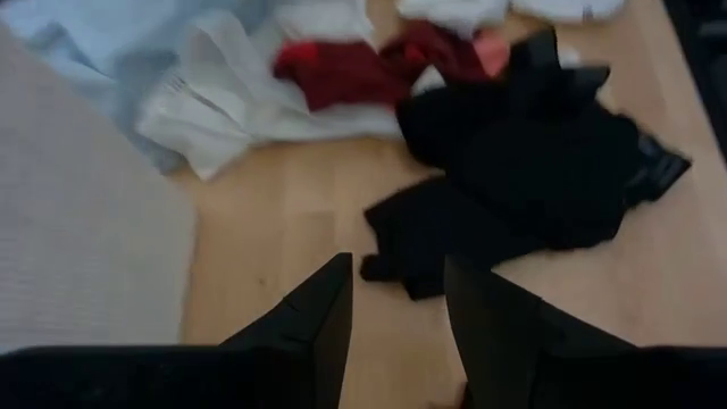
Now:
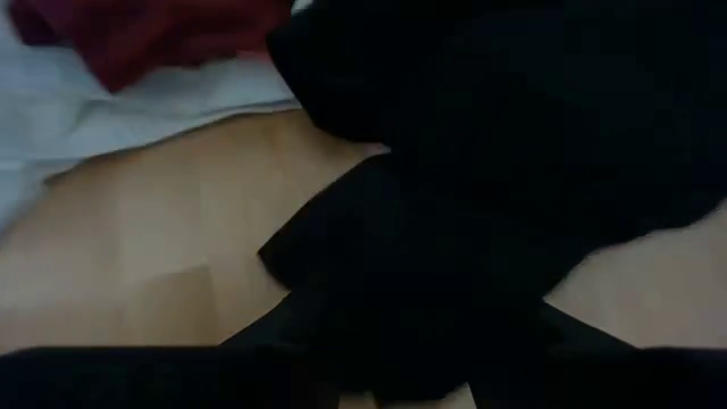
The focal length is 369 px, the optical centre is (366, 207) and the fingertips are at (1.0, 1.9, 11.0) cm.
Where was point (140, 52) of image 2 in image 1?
[332, 95]
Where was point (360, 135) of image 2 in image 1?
[433, 163]
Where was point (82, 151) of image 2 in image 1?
[277, 136]
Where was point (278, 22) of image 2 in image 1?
[403, 95]
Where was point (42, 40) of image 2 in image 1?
[285, 77]
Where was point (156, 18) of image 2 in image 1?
[346, 81]
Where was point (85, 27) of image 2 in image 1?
[314, 80]
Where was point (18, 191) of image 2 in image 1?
[238, 151]
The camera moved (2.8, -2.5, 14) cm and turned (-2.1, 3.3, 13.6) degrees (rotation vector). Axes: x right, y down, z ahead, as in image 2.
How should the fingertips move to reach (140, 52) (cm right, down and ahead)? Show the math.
Same point in image 1: (332, 95)
Lens distortion: small
Without the rotation = (332, 95) rotated by (2.1, -3.3, -13.6) degrees = (282, 93)
Disparity in x = 282 − 140 = 142 px
Pixels from centre = 282 − 366 = -84 px
Depth = (focal length × move right − pixels from centre × move ahead) ÷ disparity = (369 × 2.8 − (-84) × 14) ÷ 142 = (1033.2 − (-1176)) ÷ 142 = 2209.2 ÷ 142 = 15.6 cm
Right of the camera ≈ -9.7 cm
Down from the camera ≈ -6.6 cm
Offset = (right, down, depth) − fingertips = (-9.7, -6.6, 15.6) − (1.0, 1.9, 11.0) = (-10.7, -8.5, 4.6) cm
If I closed now, would that point be between the fingertips? no
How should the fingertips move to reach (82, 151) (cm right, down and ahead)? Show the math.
Same point in image 1: (277, 136)
Lens distortion: small
Without the rotation = (277, 136) rotated by (2.1, -3.3, -13.6) degrees = (237, 147)
Disparity in x = 237 − 82 = 155 px
Pixels from centre = 237 − 366 = -129 px
Depth = (focal length × move right − pixels from centre × move ahead) ÷ disparity = (369 × 2.8 − (-129) × 14) ÷ 155 = (1033.2 − (-1806)) ÷ 155 = 2839.2 ÷ 155 = 18.3 cm
Right of the camera ≈ -14.3 cm
Down from the camera ≈ -2.8 cm
Offset = (right, down, depth) − fingertips = (-14.3, -2.8, 18.3) − (1.0, 1.9, 11.0) = (-15.3, -4.7, 7.3) cm
If I closed now, would that point be between the fingertips? no
